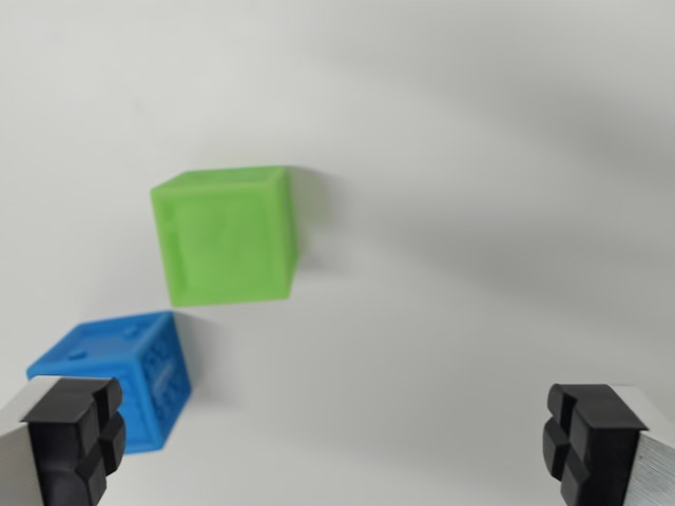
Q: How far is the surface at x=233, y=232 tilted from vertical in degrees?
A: 89
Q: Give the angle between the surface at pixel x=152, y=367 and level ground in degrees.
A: 89
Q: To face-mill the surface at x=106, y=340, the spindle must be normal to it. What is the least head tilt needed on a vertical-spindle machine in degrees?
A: 86
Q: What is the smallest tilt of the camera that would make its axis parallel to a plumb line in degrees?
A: 16
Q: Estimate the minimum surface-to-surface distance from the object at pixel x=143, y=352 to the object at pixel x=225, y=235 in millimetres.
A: 32
